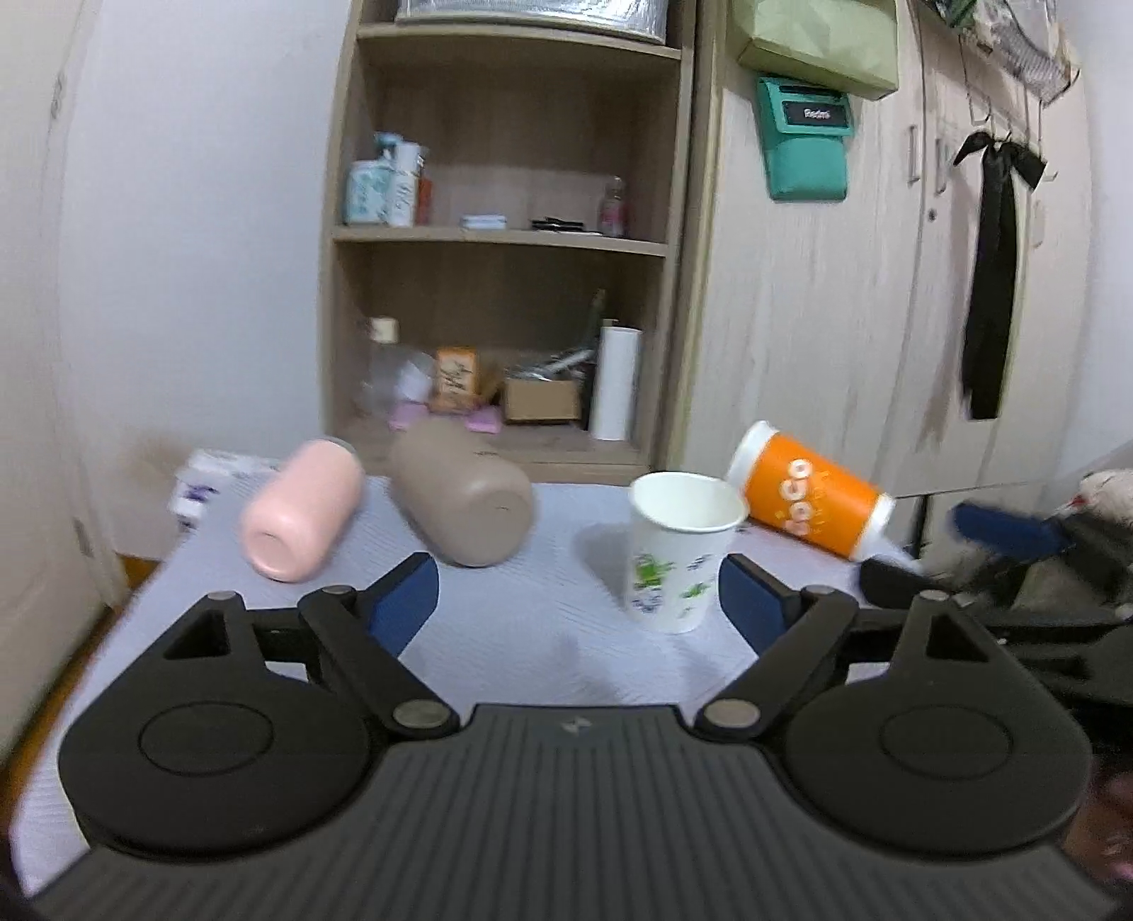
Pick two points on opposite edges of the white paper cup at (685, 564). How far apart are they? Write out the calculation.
Actual size ~ 10.1 cm
Edge pixels: (682, 632), (690, 473)
Size in the image = sqrt((690 - 682)**2 + (632 - 473)**2) = 159 px
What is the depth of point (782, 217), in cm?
65.6
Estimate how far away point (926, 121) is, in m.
0.624
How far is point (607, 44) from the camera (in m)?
0.595
